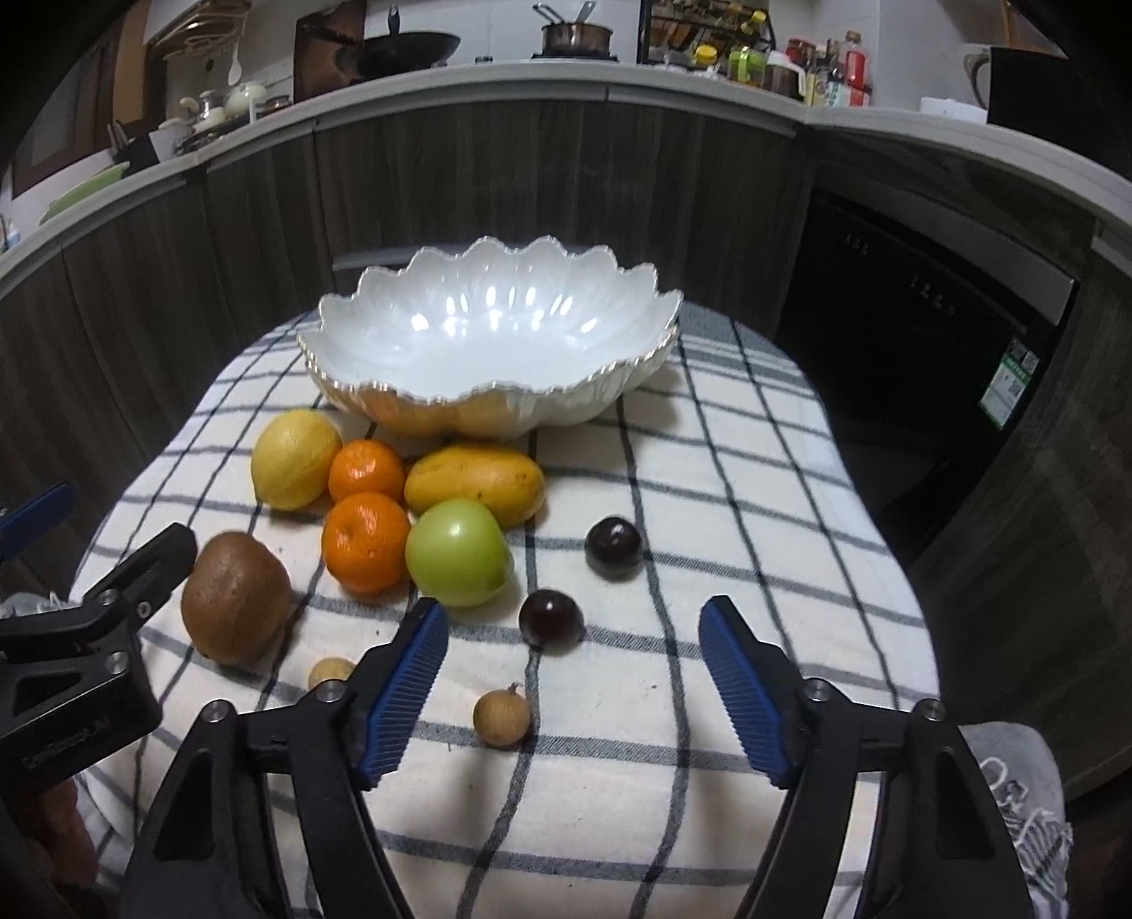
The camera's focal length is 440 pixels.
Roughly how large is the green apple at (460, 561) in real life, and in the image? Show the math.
Actual size ≈ 4.6 cm
Edges: (431, 508), (483, 602)
Size in pixels = sqrt((483 - 431)^2 + (602 - 508)^2) = 107 px
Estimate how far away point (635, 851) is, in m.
0.121
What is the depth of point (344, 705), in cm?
6.7
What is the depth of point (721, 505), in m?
0.250
